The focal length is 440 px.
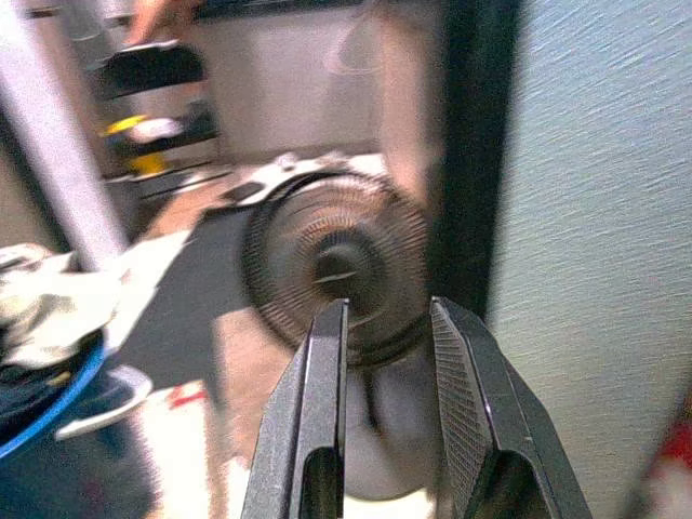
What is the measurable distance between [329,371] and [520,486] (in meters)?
0.035

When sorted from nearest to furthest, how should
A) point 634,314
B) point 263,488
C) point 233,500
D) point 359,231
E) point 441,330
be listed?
point 263,488
point 441,330
point 634,314
point 359,231
point 233,500

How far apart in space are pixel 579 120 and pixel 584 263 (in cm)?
10.5

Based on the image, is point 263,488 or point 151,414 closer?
point 263,488

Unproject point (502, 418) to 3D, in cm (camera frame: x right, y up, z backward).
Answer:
(2.6, -2.7, -7.0)

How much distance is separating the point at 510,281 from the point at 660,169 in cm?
11.9

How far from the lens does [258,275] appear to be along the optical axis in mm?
782

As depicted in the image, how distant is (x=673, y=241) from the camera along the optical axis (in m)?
0.290

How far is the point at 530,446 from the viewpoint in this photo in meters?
0.067

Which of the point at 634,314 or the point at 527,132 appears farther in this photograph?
the point at 634,314

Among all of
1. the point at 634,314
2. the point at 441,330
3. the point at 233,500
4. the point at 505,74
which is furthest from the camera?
the point at 233,500

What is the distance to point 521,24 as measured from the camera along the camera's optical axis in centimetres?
24.6

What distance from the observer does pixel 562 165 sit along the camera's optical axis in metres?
0.276

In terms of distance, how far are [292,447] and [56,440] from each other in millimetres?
569

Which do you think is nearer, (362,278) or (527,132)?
(527,132)

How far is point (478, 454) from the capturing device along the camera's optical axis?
71 millimetres

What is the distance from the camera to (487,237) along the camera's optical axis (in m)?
0.333

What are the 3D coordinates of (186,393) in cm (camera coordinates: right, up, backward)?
(-33.5, -29.6, -92.7)

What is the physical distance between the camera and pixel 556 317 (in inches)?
13.52

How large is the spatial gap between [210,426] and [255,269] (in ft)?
1.187

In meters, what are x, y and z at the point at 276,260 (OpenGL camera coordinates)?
(-0.119, -0.011, -0.766)

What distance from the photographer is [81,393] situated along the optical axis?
20.68 inches

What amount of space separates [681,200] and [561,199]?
0.071 m
